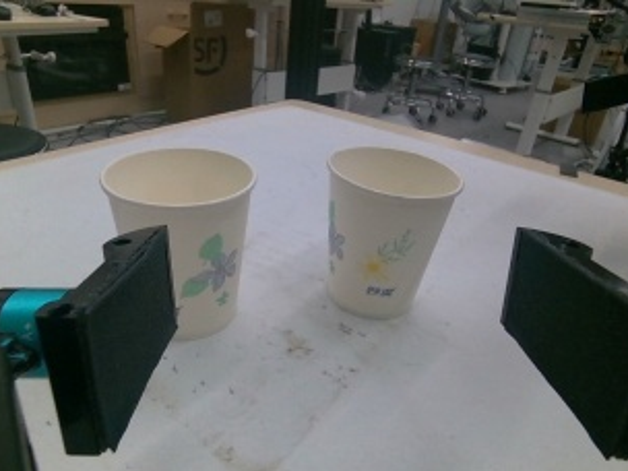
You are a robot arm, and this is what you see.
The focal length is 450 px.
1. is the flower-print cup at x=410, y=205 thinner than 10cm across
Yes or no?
Yes.
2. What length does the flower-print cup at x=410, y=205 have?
About 9.8cm.
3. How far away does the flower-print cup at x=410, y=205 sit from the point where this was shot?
About 21.0cm.
